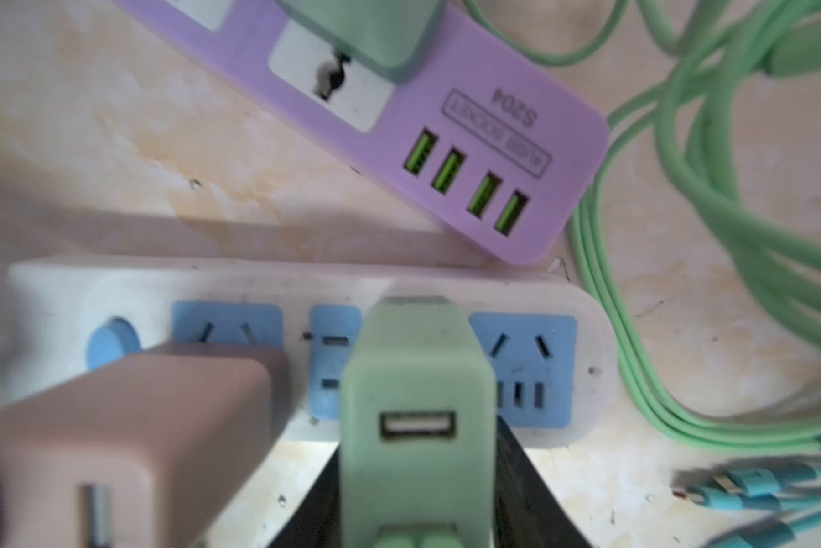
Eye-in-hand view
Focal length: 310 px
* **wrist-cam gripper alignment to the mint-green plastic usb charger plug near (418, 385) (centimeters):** 0 left and 5 up
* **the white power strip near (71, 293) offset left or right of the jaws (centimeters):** 11 left
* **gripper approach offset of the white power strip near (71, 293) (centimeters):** 2
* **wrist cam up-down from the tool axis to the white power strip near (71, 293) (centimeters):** 4 up
